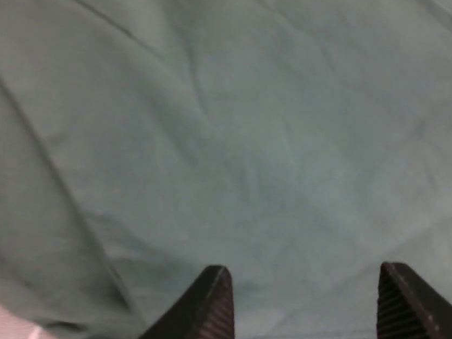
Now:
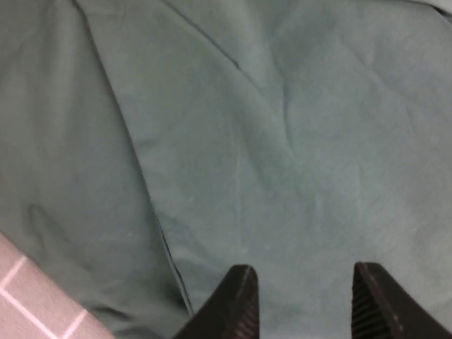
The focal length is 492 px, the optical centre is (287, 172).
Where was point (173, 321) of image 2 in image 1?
[126, 324]
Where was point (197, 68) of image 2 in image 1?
[88, 47]
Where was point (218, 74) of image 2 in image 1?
[113, 49]
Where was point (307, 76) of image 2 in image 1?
[209, 33]
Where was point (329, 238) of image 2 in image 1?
[266, 204]
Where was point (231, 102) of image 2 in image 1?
[134, 78]
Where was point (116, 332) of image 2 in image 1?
out of view
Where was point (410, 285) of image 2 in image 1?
[358, 236]
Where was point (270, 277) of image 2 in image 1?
[213, 256]
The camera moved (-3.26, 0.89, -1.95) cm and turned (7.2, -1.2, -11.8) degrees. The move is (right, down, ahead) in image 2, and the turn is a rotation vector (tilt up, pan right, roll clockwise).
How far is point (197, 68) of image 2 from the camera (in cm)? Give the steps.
In image 1: (88, 47)
Lens distortion: small
Without the rotation = (88, 47) rotated by (-7.2, 1.2, 11.8) degrees = (128, 76)
Shift in x = 128 − 197 = -69 px
Pixels from centre = 128 − 287 = -159 px
Depth = (focal length × move right − pixels from centre × move ahead) / shift = (492 × (-3.26) − (-159) × (-1.95)) / (-69) = (-1603.92 − 310.05) / (-69) = -1913.97 / (-69) = 27.7 cm
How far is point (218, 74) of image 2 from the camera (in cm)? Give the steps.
In image 1: (113, 49)
Lens distortion: small
Without the rotation = (113, 49) rotated by (-7.2, 1.2, 11.8) degrees = (151, 83)
Shift in x = 151 − 218 = -67 px
Pixels from centre = 151 − 287 = -136 px
Depth = (focal length × move right − pixels from centre × move ahead) / shift = (492 × (-3.26) − (-136) × (-1.95)) / (-67) = (-1603.92 − 265.2) / (-67) = -1869.12 / (-67) = 27.9 cm
